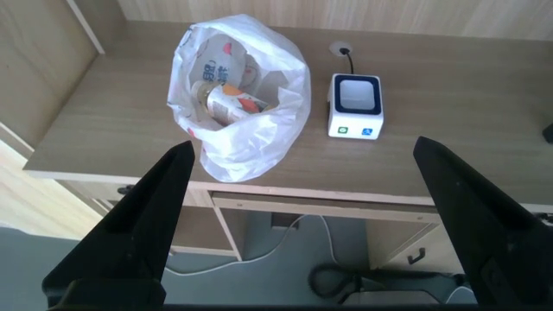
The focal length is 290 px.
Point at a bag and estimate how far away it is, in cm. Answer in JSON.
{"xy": [231, 51], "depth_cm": 60.5}
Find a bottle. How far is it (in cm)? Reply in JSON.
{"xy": [229, 104], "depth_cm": 52.0}
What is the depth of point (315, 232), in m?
1.18
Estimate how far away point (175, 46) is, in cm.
71.1
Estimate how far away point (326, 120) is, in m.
0.58
